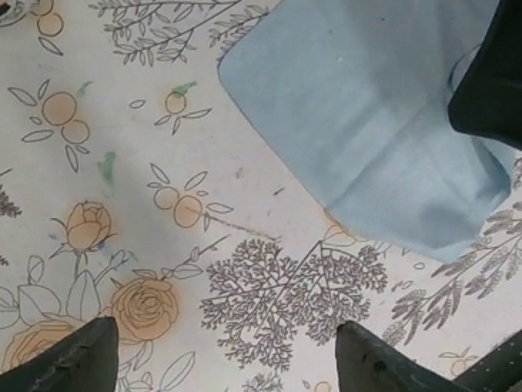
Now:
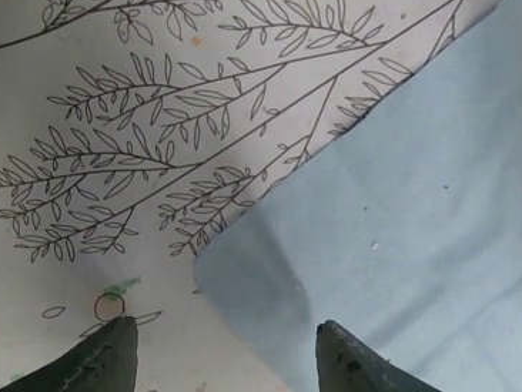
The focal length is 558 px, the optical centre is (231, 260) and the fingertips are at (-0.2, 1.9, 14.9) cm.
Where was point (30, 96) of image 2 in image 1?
out of view
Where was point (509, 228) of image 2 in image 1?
[430, 49]
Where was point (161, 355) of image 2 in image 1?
[211, 144]
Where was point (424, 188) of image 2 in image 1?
[368, 19]
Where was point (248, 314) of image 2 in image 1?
[259, 110]
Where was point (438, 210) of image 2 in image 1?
[379, 35]
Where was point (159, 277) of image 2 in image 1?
[209, 82]
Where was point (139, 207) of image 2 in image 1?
[196, 30]
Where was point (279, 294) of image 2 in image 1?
[277, 94]
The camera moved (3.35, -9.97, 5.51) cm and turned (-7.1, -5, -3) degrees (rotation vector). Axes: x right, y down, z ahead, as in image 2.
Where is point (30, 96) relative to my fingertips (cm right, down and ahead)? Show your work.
Same point in image 1: out of view, so can't triangulate
Depth ≈ 13.1 cm
Right of the camera = (x - centre x) * depth / focal length = (30 - 231) * 13.1 / 558 = -4.7 cm
Down from the camera = (y - centre y) * depth / focal length = (96 - 260) * 13.1 / 558 = -3.9 cm
From the fingertips = (right, down, depth) - fingertips = (-4.7, -3.9, 13.1) - (-0.2, 1.9, 14.9) = (-4.5, -5.8, -1.8) cm
Is that point where the fingertips would close? no
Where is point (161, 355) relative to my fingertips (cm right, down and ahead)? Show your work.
Same point in image 1: (211, 144)
Lens distortion: small
Without the rotation = (211, 144) rotated by (7.1, 5, 3) degrees = (268, 70)
Parallax in y = 70 - 355 = -285 px
Pixels from centre = 70 - 260 = -190 px
Depth = (focal length * move down - pixels from centre * move ahead) / parallax = (558 * (-9.97) - (-190) * 5.51) / (-285) = (-5563.26 - (-1046.9)) / (-285) = -4516.36 / (-285) = 15.8 cm
Right of the camera = (x - centre x) * depth / focal length = (161 - 231) * 15.8 / 558 = -2.0 cm
Down from the camera = (y - centre y) * depth / focal length = (355 - 260) * 15.8 / 558 = 2.7 cm
From the fingertips = (right, down, depth) - fingertips = (-2.0, 2.7, 15.8) - (-0.2, 1.9, 14.9) = (-1.8, 0.8, 0.9) cm
Is that point where the fingertips would close? maybe
